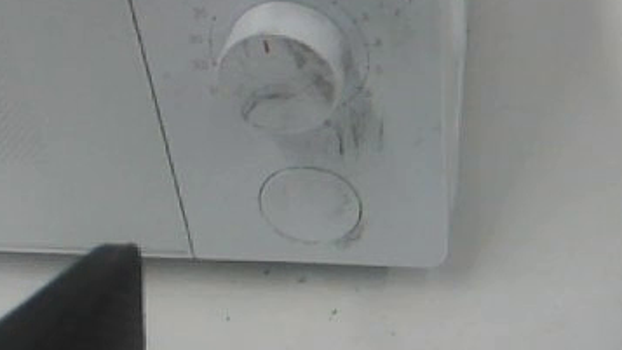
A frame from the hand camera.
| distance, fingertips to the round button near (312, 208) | 18 centimetres |
